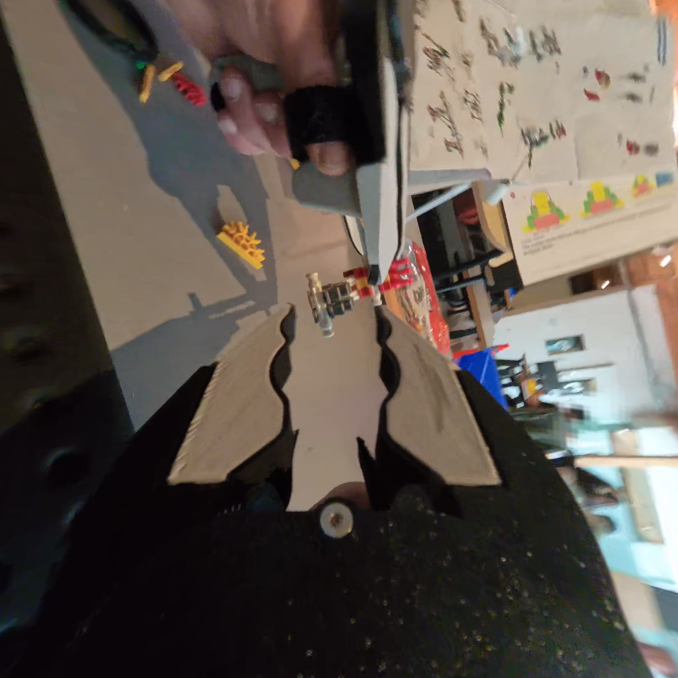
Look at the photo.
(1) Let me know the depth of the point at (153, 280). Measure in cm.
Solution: Approximately 16 centimeters
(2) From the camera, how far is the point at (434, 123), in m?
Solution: Approximately 0.25 meters
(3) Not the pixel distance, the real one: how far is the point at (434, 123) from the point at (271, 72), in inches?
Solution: Approximately 6 inches
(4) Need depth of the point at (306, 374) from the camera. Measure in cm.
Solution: Approximately 25 centimeters
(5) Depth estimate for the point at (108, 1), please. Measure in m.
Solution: Approximately 0.17 meters
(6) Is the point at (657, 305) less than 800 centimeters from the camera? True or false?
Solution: True
